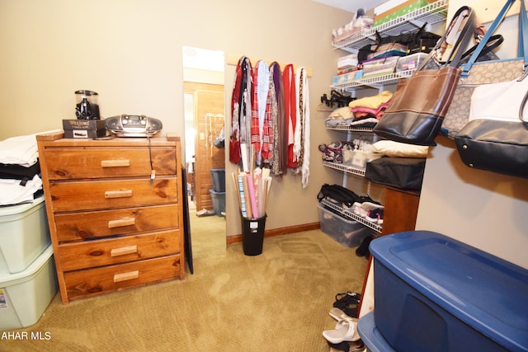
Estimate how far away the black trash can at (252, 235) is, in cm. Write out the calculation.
Opposite edges: (254, 218), (255, 256)
Real span across the view ~ 34.8 cm
Apparent span = sqrt((255 - 254)**2 + (256 - 218)**2) = 38 px
Focal length ~ 230 px
Distance = focal length * real span / apparent span = 230 * 34.8 / 38 = 210.6 cm
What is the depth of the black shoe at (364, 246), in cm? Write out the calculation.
Opposite edges: (368, 235), (362, 256)
Real span across the view ~ 21.5 cm
Apparent span = sqrt((368 - 362)**2 + (256 - 235)**2) = 22 px
Distance = focal length * real span / apparent span = 230 * 21.5 / 22 = 224.8 cm
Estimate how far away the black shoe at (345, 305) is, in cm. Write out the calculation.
Opposite edges: (332, 303), (358, 308)
Real span across the view ~ 18.1 cm
Apparent span = sqrt((358 - 332)**2 + (308 - 303)**2) = 26 px
Distance = focal length * real span / apparent span = 230 * 18.1 / 26 = 160.1 cm
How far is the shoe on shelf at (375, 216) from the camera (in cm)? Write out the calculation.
Opposite edges: (366, 216), (383, 216)
Real span across the view ~ 14.5 cm
Apparent span = 383 - 366 = 17 px
Distance = focal length * real span / apparent span = 230 * 14.5 / 17 = 196.2 cm
